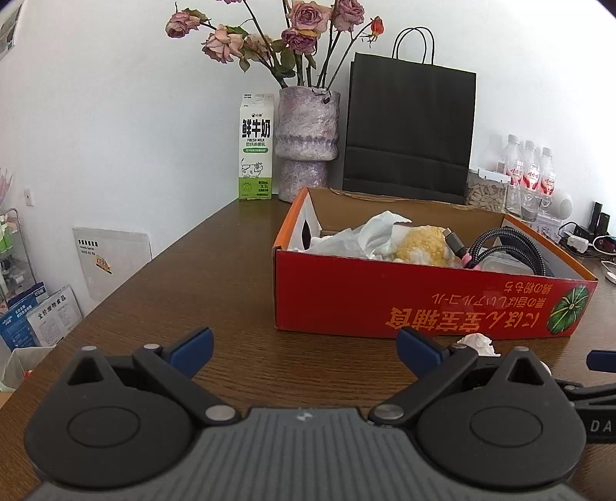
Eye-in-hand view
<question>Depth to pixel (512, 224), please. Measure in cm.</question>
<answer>Somewhere near 36.5 cm.</answer>
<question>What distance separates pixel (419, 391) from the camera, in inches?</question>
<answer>It's about 2.6 in away.</answer>
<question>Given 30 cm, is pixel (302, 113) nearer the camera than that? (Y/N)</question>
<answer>N</answer>
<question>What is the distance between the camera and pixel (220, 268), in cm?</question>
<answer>Pixel (220, 268) sits about 32.6 cm away.</answer>
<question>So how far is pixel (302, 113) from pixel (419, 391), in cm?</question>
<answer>About 54.0 cm, straight-line.</answer>
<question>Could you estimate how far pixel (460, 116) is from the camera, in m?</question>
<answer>I'd estimate 0.460 m.</answer>
